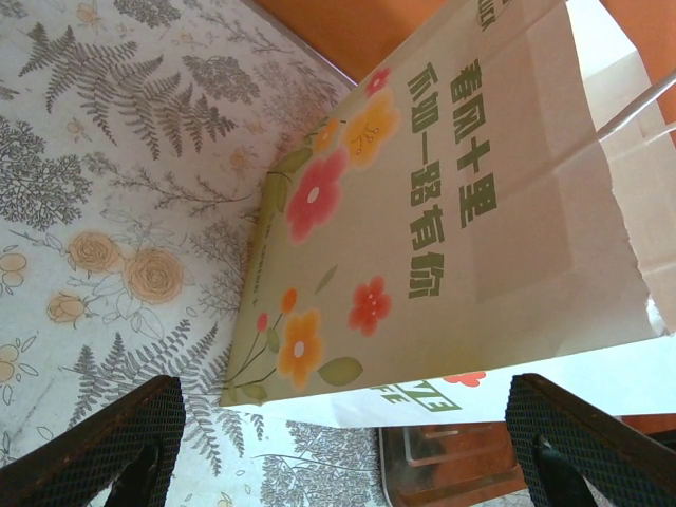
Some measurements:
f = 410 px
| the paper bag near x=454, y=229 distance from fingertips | 3.7 inches |
